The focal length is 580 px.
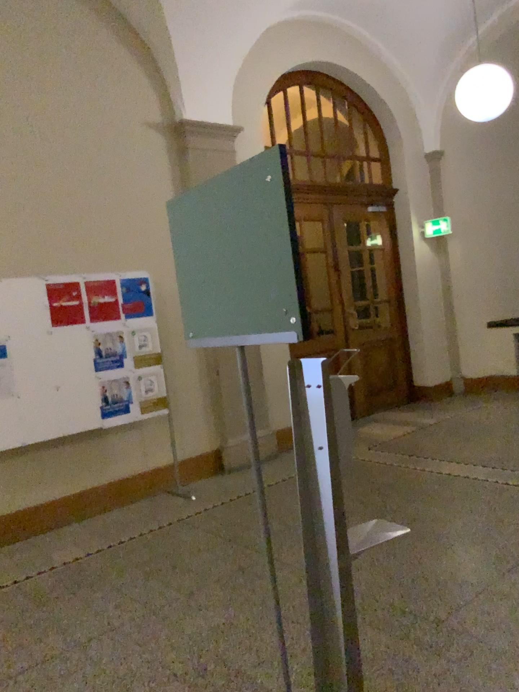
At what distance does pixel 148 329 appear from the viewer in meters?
4.91

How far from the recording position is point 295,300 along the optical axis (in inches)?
47.0

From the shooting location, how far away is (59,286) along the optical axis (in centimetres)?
439

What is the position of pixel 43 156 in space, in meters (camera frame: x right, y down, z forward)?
(-1.73, -1.46, 4.66)

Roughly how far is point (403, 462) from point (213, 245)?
3991 millimetres

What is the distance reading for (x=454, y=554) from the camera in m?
3.21

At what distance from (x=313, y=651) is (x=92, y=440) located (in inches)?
116

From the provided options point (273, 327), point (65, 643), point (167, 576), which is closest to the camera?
point (273, 327)

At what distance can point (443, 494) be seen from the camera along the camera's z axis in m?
4.12

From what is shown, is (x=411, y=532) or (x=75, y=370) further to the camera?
(x=75, y=370)

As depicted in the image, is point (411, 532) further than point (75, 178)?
No

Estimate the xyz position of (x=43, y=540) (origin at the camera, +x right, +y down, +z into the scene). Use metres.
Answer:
(-1.55, 1.46, 4.18)

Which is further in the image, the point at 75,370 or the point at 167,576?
the point at 75,370

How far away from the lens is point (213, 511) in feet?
14.4

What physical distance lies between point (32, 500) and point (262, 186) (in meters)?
4.01

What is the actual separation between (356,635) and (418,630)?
79 centimetres

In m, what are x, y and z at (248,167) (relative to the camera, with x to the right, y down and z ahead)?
(-0.02, -0.38, 1.27)

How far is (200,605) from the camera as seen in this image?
3.00 m

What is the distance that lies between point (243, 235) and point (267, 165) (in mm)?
164

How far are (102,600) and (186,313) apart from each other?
2310 mm

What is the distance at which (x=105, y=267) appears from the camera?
4.89 meters

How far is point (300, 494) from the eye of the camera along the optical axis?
1624mm

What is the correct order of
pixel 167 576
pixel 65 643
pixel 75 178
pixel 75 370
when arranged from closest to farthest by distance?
1. pixel 65 643
2. pixel 167 576
3. pixel 75 370
4. pixel 75 178
